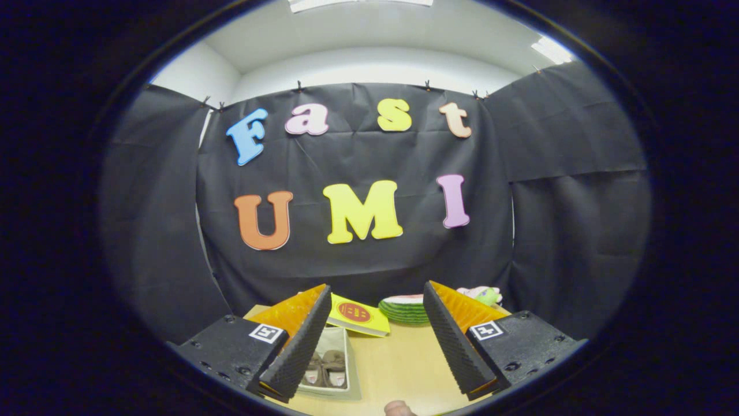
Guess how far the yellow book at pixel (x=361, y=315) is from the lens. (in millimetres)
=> 606
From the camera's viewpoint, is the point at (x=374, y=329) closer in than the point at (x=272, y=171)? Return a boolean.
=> true
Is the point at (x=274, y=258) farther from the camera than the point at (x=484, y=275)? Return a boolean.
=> false
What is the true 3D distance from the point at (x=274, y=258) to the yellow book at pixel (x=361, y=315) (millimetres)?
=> 522
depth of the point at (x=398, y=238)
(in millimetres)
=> 903
